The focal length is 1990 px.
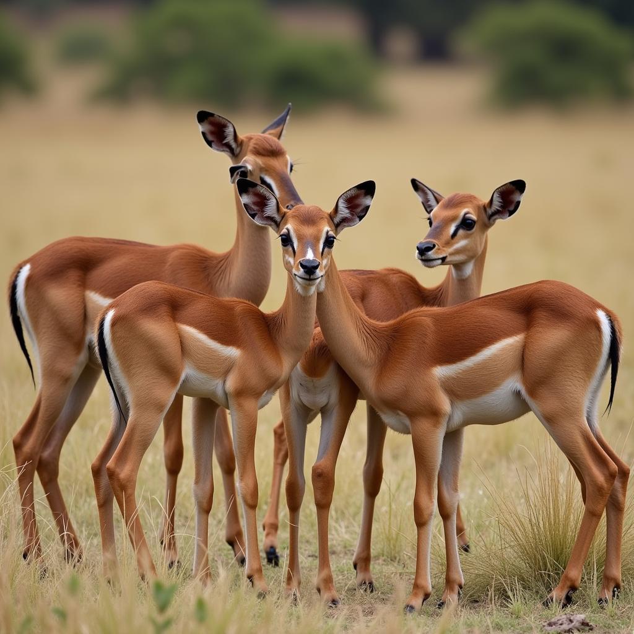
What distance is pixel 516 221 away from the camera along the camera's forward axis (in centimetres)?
3537

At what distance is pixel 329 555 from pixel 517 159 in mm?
34894

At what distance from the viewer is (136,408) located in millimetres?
10359

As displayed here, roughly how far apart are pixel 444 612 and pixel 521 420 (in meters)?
7.16

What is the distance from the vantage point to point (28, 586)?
376 inches

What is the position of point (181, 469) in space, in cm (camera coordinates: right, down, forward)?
(-94, 106, 1377)

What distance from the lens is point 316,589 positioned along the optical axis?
11.2 metres

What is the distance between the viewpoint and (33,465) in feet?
39.8

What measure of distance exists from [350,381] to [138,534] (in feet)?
5.14

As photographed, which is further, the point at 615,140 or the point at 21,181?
the point at 615,140

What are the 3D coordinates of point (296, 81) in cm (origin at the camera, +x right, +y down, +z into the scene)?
(-77, -902, 7631)

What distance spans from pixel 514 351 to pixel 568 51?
69.3m

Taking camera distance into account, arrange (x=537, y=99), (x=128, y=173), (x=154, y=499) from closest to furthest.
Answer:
(x=154, y=499)
(x=128, y=173)
(x=537, y=99)

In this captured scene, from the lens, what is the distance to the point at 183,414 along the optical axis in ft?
56.3

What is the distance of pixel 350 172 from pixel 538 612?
32.9m

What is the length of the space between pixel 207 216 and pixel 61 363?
2339cm

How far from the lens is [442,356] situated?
10.6 m

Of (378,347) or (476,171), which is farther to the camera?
(476,171)

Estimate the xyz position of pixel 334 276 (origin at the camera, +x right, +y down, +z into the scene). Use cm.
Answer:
(10, -22, 1083)

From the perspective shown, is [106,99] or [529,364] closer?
[529,364]

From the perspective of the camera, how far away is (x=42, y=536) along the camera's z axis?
1260 centimetres

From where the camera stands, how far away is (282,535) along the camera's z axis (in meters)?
13.4

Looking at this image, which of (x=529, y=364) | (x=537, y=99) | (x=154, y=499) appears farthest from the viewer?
(x=537, y=99)
